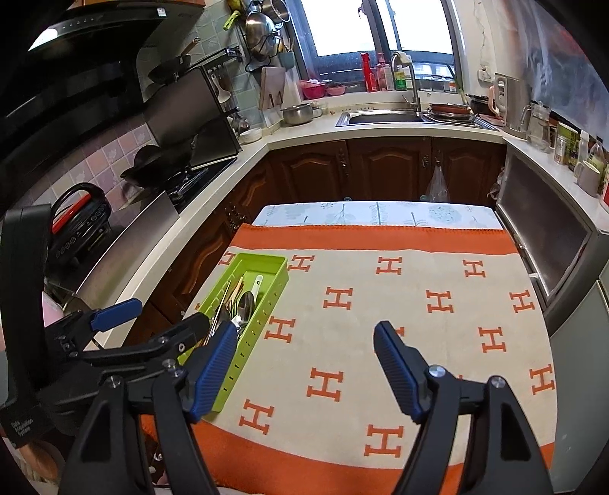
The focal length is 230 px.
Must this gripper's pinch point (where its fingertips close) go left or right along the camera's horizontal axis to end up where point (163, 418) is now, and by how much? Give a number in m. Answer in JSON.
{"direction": "left", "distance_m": 0.047}

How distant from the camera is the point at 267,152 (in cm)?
93.1

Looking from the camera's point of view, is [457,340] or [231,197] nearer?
[457,340]

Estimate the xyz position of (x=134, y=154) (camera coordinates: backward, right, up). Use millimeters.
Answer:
(-776, -793, 502)

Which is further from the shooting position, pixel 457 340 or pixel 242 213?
pixel 242 213

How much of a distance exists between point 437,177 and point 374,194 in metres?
0.31

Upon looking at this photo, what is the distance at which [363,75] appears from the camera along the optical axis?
106.9 cm

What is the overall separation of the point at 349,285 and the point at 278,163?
2.621ft

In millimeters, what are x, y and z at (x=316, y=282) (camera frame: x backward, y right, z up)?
(-426, 19, -37)

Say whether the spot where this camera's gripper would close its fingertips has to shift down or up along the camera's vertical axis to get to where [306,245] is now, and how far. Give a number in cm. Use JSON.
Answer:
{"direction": "up", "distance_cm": 7.2}

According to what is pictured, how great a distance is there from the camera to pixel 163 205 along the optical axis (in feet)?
1.66

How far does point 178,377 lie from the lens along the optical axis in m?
0.07

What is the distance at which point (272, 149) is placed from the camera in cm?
94.5

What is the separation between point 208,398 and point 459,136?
108.3 cm

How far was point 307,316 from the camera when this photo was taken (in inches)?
14.84

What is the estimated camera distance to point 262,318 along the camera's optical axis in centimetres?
37.2

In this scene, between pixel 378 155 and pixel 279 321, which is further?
pixel 378 155

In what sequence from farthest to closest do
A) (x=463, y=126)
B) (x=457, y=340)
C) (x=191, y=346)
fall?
(x=463, y=126)
(x=457, y=340)
(x=191, y=346)

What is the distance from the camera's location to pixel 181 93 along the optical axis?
0.68 m

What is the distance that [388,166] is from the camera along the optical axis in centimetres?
89.6

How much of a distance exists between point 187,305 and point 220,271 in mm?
165

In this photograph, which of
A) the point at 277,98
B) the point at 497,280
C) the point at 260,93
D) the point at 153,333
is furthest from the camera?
the point at 277,98

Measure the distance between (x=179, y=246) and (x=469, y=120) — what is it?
130.1 centimetres

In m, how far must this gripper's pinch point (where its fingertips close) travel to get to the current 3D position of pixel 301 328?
0.24

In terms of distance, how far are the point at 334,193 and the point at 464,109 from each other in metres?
0.80

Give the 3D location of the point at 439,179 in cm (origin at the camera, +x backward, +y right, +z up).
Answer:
(-84.6, 58.2, 35.8)

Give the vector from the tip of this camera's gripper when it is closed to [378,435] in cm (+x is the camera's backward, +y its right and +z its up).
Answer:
(-8.9, 9.0, -17.7)
